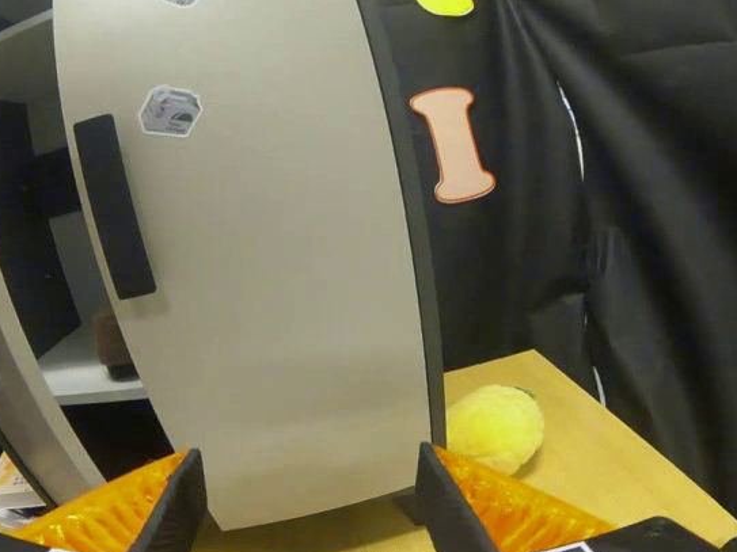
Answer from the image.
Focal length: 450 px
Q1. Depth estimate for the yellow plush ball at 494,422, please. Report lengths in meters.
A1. The depth is 0.584 m.

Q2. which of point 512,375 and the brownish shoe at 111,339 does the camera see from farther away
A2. point 512,375

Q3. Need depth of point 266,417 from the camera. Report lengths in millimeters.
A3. Its depth is about 351 mm.

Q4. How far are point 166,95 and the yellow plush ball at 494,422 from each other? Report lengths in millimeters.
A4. The distance is about 602 mm.

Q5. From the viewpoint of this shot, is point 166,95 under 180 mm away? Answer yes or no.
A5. no

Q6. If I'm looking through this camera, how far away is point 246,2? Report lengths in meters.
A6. Depth: 0.261 m.

